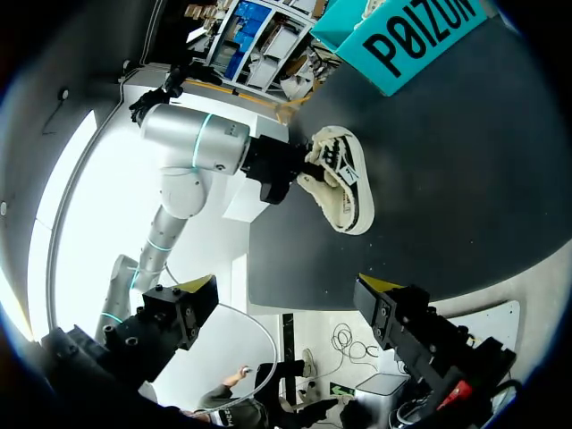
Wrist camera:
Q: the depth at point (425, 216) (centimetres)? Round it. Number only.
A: 22
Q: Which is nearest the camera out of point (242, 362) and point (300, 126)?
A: point (300, 126)
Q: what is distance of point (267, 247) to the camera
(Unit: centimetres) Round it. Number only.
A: 67
